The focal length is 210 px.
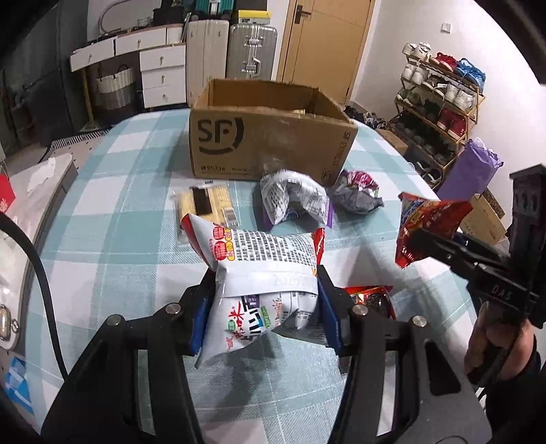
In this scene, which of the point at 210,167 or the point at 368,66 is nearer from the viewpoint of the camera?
the point at 210,167

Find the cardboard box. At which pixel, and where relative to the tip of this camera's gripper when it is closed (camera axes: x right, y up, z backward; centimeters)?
(266, 143), offset (0.0, 13.2, -14.7)

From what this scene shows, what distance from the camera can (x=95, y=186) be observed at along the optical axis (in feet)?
0.914

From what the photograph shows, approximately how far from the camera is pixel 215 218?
25.0cm

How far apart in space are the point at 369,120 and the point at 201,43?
1.887m

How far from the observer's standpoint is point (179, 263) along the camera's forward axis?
22.0 cm

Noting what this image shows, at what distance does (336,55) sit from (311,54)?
398 millimetres

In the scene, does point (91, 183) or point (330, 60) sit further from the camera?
point (330, 60)

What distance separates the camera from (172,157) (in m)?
0.353

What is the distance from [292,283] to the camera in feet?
0.309

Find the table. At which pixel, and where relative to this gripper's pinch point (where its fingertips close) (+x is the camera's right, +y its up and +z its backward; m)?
[113, 219], offset (-0.221, 0.028, -0.112)

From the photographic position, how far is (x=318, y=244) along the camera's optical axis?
127 millimetres

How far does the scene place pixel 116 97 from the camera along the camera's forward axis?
134.7 cm

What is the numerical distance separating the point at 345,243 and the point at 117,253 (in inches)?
11.82

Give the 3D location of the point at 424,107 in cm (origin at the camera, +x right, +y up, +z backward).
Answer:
(146.5, 99.6, -134.6)

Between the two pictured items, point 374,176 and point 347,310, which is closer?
point 347,310

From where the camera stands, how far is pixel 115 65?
1.170 metres

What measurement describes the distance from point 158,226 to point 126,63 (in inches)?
81.24

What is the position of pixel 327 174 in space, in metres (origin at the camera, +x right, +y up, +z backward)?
(0.097, 0.065, -0.324)
